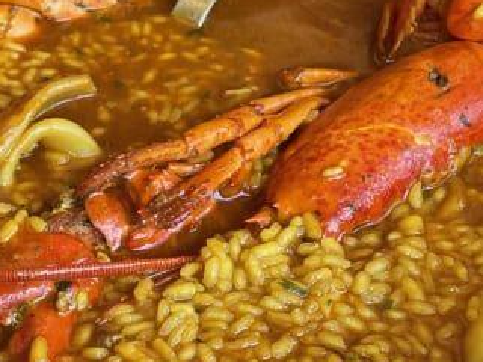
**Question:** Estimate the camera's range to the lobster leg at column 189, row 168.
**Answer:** approximately 586 millimeters

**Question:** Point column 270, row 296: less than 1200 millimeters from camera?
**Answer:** yes

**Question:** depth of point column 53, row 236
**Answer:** approximately 563 millimeters

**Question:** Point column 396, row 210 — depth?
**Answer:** approximately 583 millimeters

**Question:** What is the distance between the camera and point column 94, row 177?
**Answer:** approximately 584 millimeters

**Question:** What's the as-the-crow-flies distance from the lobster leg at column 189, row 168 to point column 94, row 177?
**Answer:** approximately 28 millimeters

